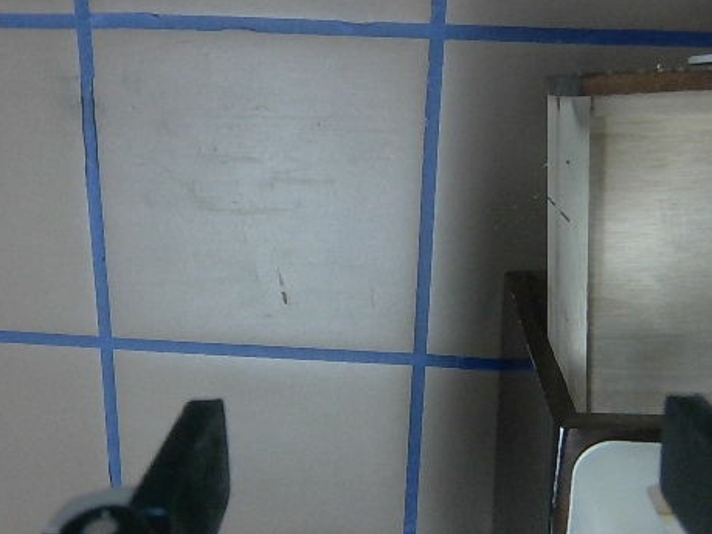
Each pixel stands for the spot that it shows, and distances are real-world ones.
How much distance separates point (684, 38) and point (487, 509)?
0.373m

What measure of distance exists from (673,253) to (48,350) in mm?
451

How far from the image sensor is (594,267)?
1.228 ft

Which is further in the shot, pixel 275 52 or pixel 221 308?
pixel 221 308

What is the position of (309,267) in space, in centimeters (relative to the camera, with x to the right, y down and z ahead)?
(-3.3, 0.0, 52.6)

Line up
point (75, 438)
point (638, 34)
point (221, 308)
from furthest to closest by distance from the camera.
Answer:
point (75, 438), point (221, 308), point (638, 34)

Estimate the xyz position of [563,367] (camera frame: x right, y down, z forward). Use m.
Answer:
(0.103, 0.049, 0.357)

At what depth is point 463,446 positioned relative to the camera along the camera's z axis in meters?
0.557

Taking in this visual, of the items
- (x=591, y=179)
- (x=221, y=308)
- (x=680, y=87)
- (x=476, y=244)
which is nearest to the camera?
(x=680, y=87)

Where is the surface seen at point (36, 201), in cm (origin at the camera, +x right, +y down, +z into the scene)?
(-23.0, -4.8, 53.2)

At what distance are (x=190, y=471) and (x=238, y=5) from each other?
1.346ft

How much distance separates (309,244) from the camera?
0.520 meters

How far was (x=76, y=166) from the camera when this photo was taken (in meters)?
0.521

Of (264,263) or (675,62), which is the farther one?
(264,263)

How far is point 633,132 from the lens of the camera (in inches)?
13.96

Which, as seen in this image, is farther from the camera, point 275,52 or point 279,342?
point 279,342

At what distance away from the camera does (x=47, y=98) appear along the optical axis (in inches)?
19.98

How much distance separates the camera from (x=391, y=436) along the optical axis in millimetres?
561

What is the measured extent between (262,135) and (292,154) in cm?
2.4

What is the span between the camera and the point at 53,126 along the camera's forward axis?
1.684 feet

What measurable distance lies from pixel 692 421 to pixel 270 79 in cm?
40.7

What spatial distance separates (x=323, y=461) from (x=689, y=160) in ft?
1.168

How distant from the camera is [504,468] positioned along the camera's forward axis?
0.495 metres
